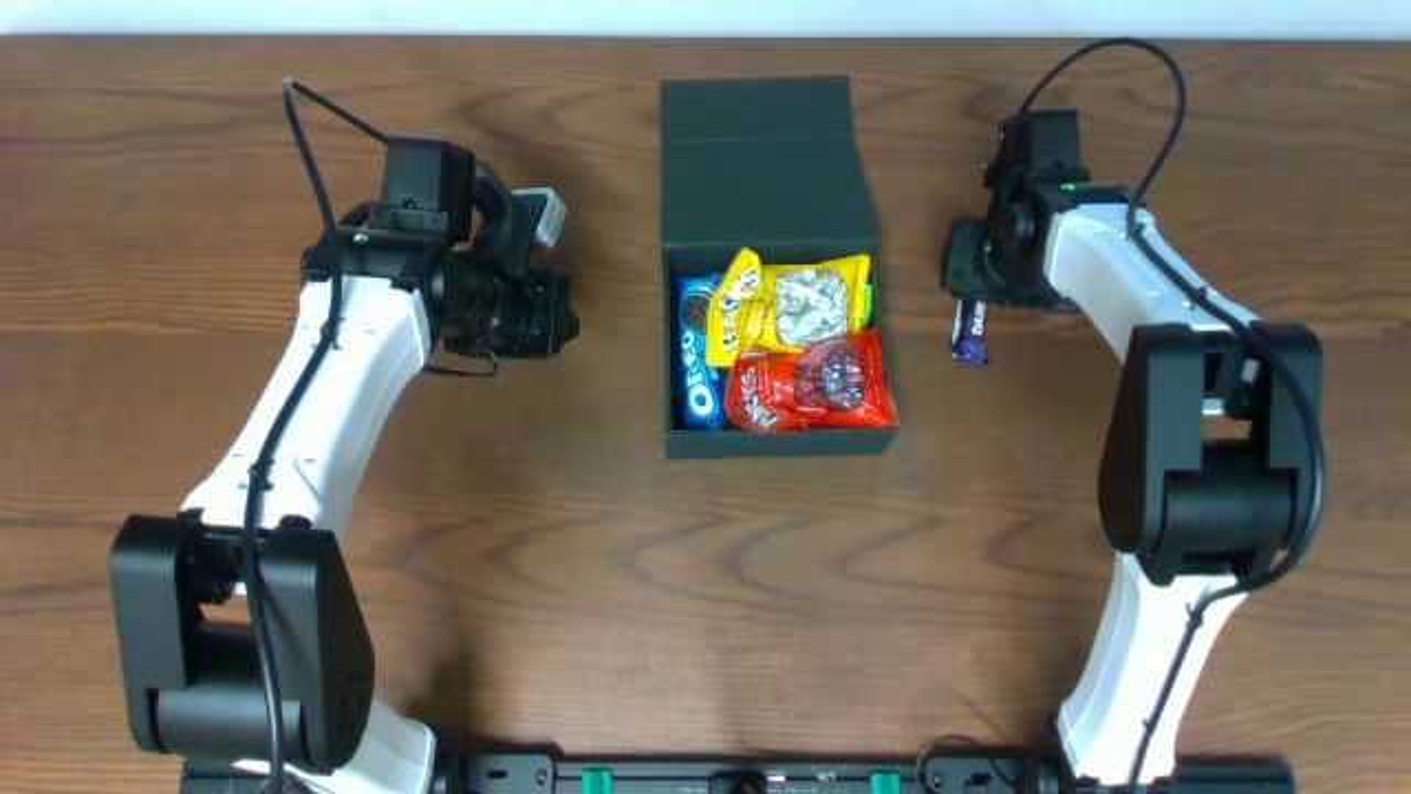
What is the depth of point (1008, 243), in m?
0.738
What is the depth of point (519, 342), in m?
0.749
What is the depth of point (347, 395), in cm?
50.8
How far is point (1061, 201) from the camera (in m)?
0.694
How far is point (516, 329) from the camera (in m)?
0.742
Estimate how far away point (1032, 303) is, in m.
0.886
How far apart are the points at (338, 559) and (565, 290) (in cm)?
34.0
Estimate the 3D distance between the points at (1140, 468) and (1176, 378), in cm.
5.1
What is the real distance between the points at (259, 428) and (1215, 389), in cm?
50.3
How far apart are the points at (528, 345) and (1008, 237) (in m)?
0.362
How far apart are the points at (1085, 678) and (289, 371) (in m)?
0.527
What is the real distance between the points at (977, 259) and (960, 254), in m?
0.017
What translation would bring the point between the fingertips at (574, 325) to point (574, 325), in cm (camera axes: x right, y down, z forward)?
0.1, 0.1, -1.0
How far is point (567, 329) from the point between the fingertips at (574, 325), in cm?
2.2
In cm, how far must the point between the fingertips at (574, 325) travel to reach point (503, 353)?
9.6
